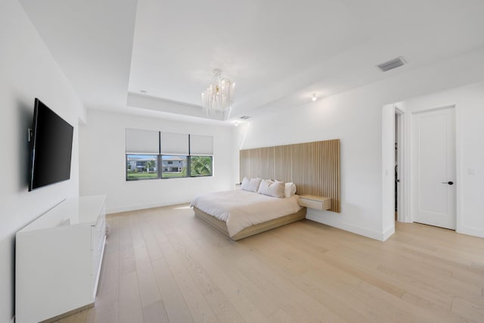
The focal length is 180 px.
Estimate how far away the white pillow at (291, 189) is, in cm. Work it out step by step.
Opposite edges: (290, 181), (290, 197)
True size ≈ 35.0 cm
Size in the image = 197 − 181 = 16 px
Depth = focal length × true size ÷ size in the image = 180 × 35.0 ÷ 16 = 393.8 cm
